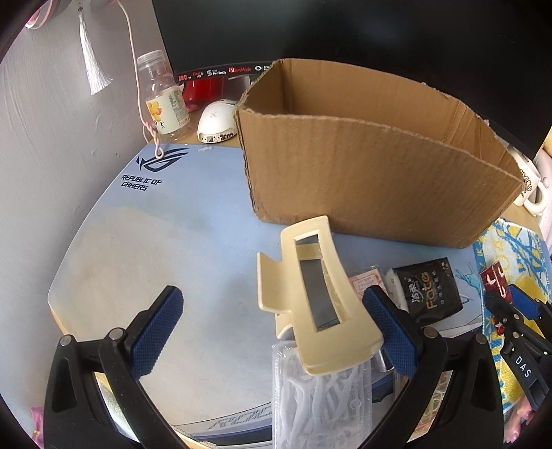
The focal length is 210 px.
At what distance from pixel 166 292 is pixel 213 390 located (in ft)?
0.278

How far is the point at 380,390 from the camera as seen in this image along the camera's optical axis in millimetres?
102

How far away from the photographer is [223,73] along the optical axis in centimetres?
21.4

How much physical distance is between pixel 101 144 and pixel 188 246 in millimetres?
255

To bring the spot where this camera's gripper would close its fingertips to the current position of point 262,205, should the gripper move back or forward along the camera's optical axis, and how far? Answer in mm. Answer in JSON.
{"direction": "forward", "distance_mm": 35}

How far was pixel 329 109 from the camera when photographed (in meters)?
0.222

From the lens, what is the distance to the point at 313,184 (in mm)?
131

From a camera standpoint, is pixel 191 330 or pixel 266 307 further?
pixel 191 330

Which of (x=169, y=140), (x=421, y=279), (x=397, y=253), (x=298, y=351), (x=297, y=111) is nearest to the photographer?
(x=298, y=351)

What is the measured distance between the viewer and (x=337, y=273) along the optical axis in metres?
0.110

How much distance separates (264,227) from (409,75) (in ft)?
0.787

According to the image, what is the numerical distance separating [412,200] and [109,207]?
1.059 feet

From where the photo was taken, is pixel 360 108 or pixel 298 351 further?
pixel 360 108

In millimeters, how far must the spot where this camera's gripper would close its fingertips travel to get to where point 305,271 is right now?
39

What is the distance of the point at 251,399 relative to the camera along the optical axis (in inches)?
4.24

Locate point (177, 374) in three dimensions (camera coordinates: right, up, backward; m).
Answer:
(-0.070, -0.108, -0.117)

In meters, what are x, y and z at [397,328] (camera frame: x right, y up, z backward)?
(0.049, -0.040, -0.066)

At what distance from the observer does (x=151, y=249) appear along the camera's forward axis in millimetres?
179

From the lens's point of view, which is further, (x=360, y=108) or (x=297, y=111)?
(x=297, y=111)

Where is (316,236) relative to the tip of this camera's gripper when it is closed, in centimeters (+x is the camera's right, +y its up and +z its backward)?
(3.0, 2.8, -1.6)

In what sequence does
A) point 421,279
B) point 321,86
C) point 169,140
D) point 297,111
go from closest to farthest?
point 421,279 < point 321,86 < point 297,111 < point 169,140

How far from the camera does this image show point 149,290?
6.13 inches

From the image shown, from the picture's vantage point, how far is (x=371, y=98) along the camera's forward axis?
0.195 m

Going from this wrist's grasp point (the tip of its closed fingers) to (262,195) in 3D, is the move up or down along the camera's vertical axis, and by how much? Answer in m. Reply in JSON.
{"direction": "up", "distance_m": 0.057}

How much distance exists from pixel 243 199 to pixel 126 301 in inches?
5.90

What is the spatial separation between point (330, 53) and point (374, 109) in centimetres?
8.4

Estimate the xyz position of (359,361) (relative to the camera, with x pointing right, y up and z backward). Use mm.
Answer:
(39, -60, -75)
